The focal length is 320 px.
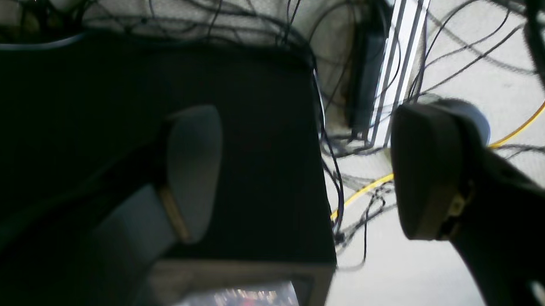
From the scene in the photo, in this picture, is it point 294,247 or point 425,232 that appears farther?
point 294,247

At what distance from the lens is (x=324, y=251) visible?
0.239m

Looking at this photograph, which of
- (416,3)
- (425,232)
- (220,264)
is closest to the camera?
(425,232)

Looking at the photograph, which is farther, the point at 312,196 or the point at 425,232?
the point at 312,196

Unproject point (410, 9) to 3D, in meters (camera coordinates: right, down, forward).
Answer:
(0.246, -0.257, 0.530)

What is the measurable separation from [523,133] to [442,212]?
0.871m

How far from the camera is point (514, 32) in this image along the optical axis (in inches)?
23.14

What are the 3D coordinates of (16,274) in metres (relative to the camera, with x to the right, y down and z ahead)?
(-0.042, 0.020, 0.058)

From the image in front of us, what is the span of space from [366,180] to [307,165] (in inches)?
20.24

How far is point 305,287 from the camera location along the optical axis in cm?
24.7

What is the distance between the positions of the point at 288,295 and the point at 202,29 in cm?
51.8

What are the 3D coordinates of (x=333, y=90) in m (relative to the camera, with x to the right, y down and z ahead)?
(0.130, -0.132, 0.651)

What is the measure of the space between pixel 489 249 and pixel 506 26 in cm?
72.6

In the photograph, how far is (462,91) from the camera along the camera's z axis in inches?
26.20

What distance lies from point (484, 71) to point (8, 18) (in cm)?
95.1

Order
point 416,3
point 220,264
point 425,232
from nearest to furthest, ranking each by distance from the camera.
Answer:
1. point 425,232
2. point 220,264
3. point 416,3

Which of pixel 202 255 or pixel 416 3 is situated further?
pixel 416 3

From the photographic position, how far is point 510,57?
61.9 cm

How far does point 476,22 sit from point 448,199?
68.1 cm

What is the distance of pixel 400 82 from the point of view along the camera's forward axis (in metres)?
0.613

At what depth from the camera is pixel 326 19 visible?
0.579 m

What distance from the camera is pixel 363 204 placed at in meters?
0.827

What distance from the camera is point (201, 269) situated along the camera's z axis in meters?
0.246
